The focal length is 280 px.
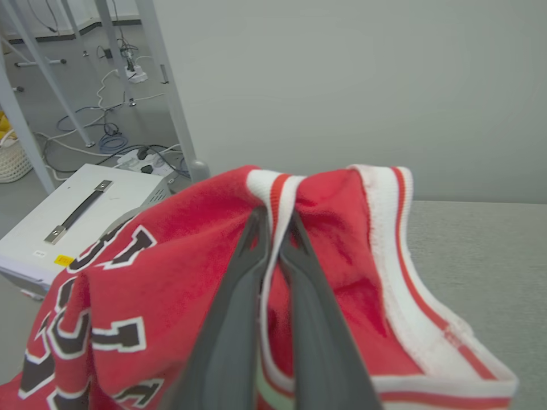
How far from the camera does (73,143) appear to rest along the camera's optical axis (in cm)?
112.4

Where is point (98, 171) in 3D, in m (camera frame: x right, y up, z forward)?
(-0.474, 0.090, 0.727)

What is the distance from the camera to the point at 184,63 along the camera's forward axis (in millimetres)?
459

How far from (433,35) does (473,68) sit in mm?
86

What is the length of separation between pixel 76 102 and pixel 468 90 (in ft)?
5.577

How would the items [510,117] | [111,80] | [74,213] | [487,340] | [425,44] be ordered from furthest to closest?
[111,80]
[74,213]
[510,117]
[425,44]
[487,340]

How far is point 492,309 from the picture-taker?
0.256m

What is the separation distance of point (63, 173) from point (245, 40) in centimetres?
94.9

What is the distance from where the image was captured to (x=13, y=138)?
3.065 ft

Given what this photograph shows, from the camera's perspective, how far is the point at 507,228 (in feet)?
1.088

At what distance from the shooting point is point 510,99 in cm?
44.5

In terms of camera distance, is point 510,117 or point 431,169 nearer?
point 510,117

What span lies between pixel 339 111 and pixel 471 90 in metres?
0.206

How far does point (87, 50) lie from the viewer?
1942 millimetres

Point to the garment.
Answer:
[167,295]

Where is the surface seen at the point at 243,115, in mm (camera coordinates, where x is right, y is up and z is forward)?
(-58, 170, 522)

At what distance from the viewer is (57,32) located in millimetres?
1983

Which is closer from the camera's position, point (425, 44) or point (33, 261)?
point (425, 44)
